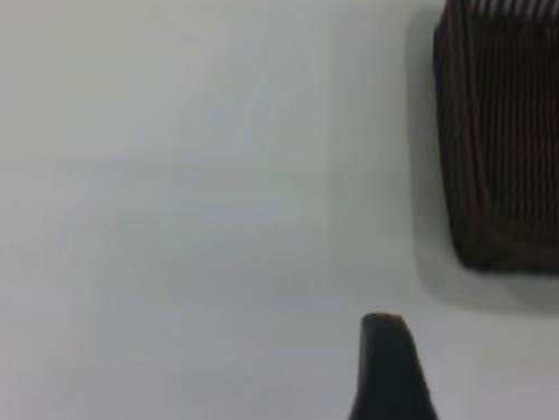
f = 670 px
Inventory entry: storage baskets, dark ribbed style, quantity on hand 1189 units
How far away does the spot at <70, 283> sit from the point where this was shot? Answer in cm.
50.3
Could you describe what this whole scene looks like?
A mostly empty, pale grey-white surface fills the view. A dark, ribbed basket-like container is cut off at the upper right, and a dark, narrow shape, probably part of the gripper, pokes in from the bottom edge.
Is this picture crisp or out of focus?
Blurry and out of focus
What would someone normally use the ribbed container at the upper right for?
It would normally be used to hold or store small items.
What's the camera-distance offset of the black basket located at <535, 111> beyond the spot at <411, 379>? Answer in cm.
49.0
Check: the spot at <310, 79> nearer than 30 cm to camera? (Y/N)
N
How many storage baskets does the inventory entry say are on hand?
1189 units
